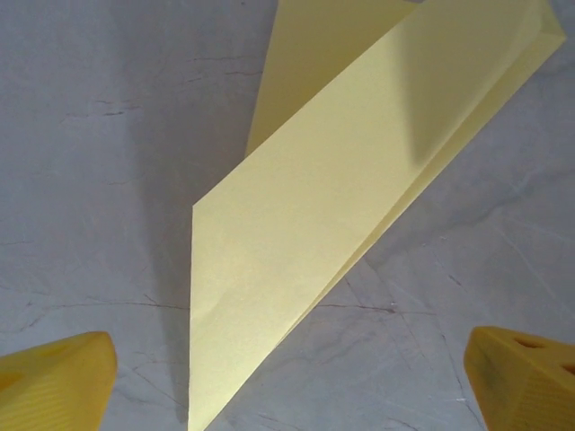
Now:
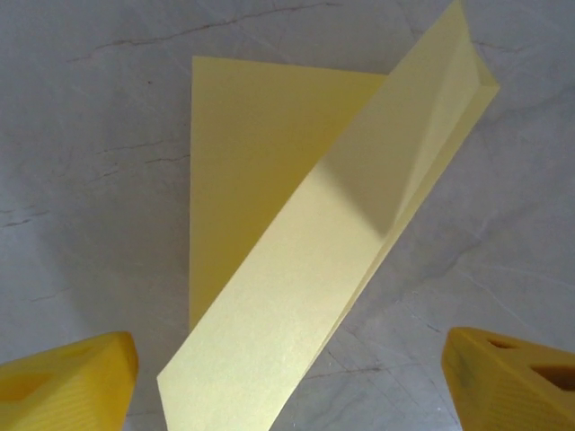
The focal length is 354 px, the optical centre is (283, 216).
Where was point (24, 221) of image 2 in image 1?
[119, 112]
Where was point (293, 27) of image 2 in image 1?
out of view
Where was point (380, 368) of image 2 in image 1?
[394, 310]
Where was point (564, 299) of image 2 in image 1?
out of view
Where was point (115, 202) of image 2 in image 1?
[192, 106]
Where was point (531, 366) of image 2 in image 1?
on the gripper
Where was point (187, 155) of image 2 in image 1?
[260, 72]
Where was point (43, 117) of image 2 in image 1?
[153, 24]
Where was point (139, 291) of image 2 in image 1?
[195, 190]
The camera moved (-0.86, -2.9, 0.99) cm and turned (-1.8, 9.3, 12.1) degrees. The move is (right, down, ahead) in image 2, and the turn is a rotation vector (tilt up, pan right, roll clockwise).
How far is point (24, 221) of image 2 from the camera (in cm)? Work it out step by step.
Same point in image 1: (119, 112)
Lens distortion: small
Without the rotation = (119, 112) rotated by (1.8, -9.3, -12.1) degrees = (19, 136)
Shift in y = 136 - 221 = -85 px
Pixels from centre = 136 - 216 = -80 px
Depth = (focal length · move down - pixels from centre · move ahead) / shift = (354 · (-2.9) - (-80) · 0.99) / (-85) = (-1026.6 - (-79.2)) / (-85) = -947.4 / (-85) = 11.1 cm
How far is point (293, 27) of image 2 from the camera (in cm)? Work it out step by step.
Same point in image 1: out of view, so can't triangulate
Depth by eye ≈ 8.8 cm
